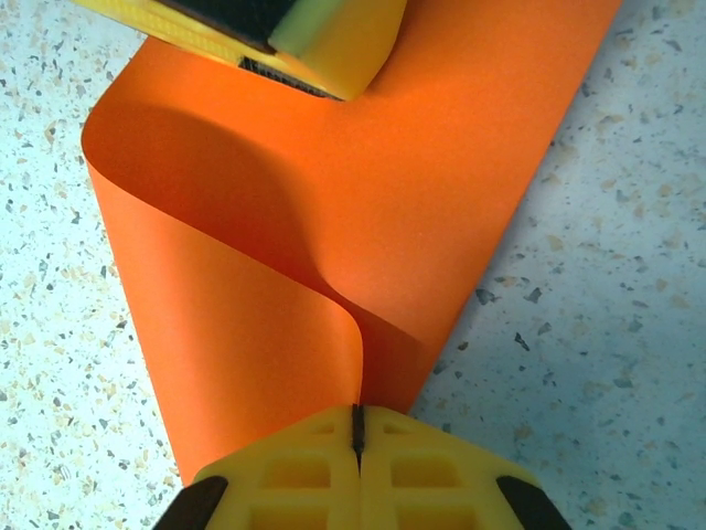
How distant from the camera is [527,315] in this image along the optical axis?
91 millimetres

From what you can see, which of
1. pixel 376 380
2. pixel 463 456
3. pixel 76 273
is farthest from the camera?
pixel 76 273

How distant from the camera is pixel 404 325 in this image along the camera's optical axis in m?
0.10

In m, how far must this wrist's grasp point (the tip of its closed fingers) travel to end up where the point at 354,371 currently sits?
0.01

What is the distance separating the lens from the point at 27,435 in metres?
0.12

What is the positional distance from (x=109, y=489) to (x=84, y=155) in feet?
0.30

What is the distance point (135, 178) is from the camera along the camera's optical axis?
11.0 centimetres

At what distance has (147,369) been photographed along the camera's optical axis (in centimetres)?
11.4

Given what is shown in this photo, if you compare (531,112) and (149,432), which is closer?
(531,112)

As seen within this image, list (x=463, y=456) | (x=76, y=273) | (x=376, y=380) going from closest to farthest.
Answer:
(x=463, y=456) → (x=376, y=380) → (x=76, y=273)

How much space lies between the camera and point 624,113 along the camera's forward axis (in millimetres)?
85

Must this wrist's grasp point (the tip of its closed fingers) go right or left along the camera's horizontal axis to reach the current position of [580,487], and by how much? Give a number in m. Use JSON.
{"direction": "right", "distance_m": 0.046}

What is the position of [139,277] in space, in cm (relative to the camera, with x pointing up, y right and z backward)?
(-0.2, -5.5, -10.9)

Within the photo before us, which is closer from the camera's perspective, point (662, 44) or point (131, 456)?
point (662, 44)

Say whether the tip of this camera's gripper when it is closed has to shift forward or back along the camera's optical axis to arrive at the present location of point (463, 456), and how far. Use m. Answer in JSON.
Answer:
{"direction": "back", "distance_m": 0.024}

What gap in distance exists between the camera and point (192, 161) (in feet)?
0.35

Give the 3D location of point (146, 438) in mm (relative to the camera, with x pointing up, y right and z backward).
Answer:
(-45, -56, -115)

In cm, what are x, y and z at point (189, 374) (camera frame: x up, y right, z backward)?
(-2.6, -4.1, -10.6)

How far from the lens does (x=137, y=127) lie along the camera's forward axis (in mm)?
110

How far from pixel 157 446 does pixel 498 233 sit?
4.00 inches

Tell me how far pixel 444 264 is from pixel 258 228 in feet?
0.15

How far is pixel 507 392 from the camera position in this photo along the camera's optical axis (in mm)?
92

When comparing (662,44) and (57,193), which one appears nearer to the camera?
(662,44)

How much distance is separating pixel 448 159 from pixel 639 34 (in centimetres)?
4.4

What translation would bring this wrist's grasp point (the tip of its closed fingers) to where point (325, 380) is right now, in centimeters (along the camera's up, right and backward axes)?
(0.9, -0.8, -0.7)

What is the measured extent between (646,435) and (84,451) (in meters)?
0.14

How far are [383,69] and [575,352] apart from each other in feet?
0.24
